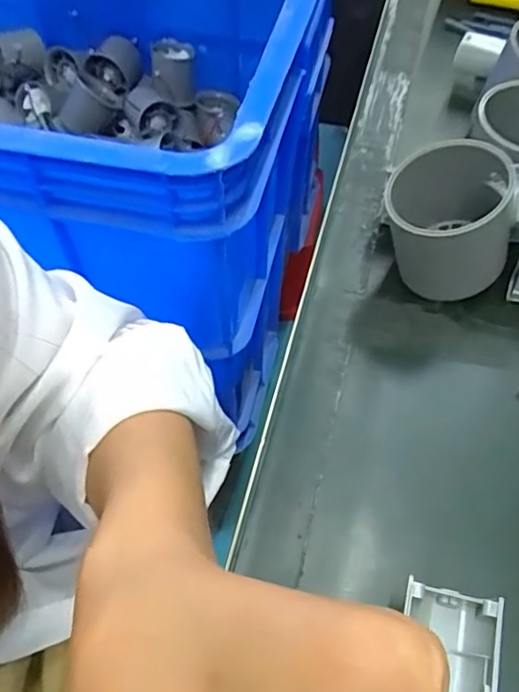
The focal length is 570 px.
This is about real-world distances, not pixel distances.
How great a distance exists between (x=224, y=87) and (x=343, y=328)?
1.960 ft

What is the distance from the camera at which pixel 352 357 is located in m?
0.284

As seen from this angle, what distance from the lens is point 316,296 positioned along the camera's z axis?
12.07 inches

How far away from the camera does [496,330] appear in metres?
0.293

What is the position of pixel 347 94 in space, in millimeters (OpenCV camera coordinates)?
(133, -348, 880)

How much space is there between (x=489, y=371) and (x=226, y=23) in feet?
1.898

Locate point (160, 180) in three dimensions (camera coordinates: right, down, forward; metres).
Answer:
(-0.051, -0.085, 0.332)

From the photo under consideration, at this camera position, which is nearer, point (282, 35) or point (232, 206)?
point (232, 206)

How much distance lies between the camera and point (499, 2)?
0.466 m

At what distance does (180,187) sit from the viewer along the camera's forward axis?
334mm

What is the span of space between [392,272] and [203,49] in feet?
1.838

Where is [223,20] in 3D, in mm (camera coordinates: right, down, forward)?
(-35, -348, 701)

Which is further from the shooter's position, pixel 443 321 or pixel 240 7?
pixel 240 7

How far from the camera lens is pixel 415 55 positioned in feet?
1.454

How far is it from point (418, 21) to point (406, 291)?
26.7 cm

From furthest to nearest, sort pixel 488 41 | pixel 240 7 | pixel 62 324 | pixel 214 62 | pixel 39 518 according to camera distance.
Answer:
pixel 214 62 → pixel 240 7 → pixel 488 41 → pixel 39 518 → pixel 62 324

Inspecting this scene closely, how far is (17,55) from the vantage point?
2.450 ft

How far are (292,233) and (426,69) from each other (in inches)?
12.32

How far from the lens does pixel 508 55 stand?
0.330 m

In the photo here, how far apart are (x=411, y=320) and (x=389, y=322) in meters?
0.012

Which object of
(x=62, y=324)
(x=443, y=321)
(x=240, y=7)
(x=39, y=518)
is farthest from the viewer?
(x=240, y=7)

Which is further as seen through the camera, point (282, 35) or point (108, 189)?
point (282, 35)

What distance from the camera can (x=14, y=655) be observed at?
11.63 inches
